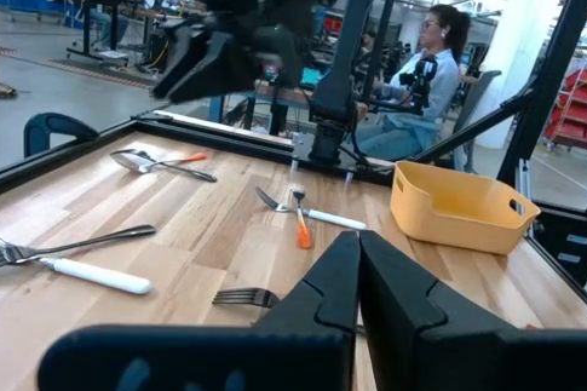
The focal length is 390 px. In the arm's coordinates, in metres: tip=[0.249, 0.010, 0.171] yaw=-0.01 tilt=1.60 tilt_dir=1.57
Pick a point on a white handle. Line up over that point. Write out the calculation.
White handle: at (111, 279)
Where the gripper would land: below the picture
Gap right in the picture ≈ -0.170 m
Gap up in the picture ≈ 0.203 m
Picture right, in the arm's axes = (cos(yaw), sin(yaw)) = (cos(-0.01), sin(-0.01)) = (1.000, -0.010)
Picture up, in the arm's axes = (-sin(yaw), cos(yaw)) = (0.010, 1.000)
Move = gap right × picture right + gap up × picture up = -0.170 × (1.000, -0.010) + 0.203 × (0.010, 1.000) = (-0.168, 0.205) m
Goal = tip + move = (0.249, 0.010) + (-0.168, 0.205) = (0.081, 0.215) m
Length of the move = √((-0.168)² + 0.205²) = 0.265 m
Already lined up (within 0.02 m)? 0.265 ≥ 0.02, so no
